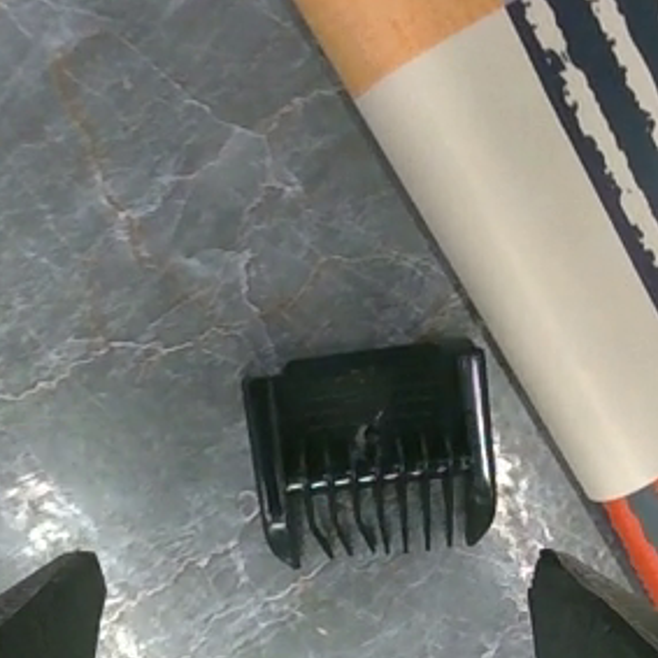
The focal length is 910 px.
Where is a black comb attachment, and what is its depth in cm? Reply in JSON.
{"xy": [370, 442], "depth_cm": 18.6}
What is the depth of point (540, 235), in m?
0.172
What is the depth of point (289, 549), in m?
0.191
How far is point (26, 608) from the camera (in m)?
0.116
